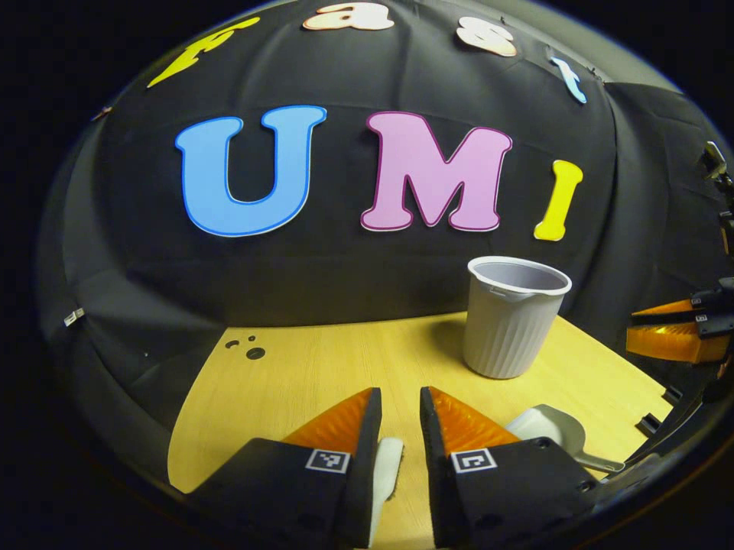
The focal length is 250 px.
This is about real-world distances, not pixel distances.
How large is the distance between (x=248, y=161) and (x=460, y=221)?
44.5cm

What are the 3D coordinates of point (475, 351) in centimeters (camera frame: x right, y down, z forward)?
(20.6, 17.0, 41.9)

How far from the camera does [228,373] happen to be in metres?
0.456

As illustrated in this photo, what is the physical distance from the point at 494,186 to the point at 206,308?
29.29 inches

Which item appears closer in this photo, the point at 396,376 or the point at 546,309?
the point at 546,309

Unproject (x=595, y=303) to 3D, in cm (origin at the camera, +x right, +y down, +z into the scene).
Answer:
(88.5, 12.5, 63.6)

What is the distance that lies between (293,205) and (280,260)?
0.445 feet

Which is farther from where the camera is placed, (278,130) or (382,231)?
(382,231)

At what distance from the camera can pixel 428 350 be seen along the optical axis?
21.23 inches

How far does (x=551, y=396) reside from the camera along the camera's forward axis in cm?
34.2

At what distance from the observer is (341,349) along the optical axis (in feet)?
1.829

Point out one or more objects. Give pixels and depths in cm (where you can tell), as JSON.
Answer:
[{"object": "broom", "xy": [388, 458]}, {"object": "white ribbed garbage bin", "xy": [514, 317], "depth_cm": 33.4}, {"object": "dustpan", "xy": [552, 431]}]

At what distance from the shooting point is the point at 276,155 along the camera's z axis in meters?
0.364

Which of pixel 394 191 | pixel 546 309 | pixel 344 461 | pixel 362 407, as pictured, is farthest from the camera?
pixel 394 191

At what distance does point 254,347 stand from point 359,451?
57.0 cm

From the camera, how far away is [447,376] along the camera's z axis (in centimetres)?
45.7

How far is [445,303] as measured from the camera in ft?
1.942

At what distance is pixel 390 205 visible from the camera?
0.449 metres
